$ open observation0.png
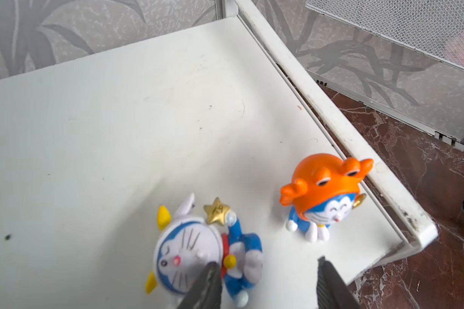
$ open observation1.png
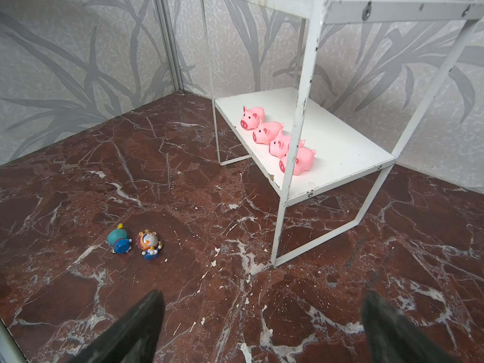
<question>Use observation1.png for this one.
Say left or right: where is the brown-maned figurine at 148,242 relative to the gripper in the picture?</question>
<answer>Left.</answer>
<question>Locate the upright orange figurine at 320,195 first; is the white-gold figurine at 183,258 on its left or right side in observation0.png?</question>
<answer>Left.</answer>
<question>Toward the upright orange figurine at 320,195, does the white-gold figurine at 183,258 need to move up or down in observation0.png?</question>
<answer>Up.</answer>
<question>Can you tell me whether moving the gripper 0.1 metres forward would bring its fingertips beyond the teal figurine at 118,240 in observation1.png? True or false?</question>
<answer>False.</answer>
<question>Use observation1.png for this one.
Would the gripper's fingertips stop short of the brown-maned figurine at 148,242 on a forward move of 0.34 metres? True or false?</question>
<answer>False.</answer>
